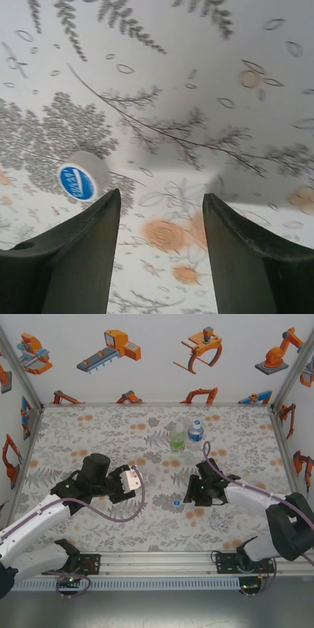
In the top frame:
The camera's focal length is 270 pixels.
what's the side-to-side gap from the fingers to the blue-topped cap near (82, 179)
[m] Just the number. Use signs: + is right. -0.05
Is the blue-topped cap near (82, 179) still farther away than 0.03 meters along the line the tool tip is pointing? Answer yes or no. no
